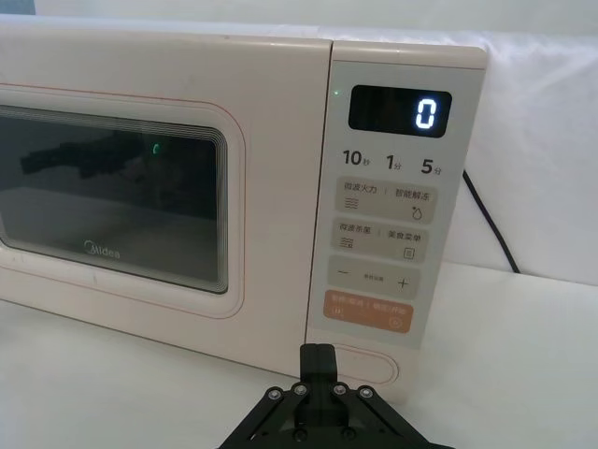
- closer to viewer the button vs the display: The display.
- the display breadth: 2.4 cm.
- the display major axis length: 5.3 cm.
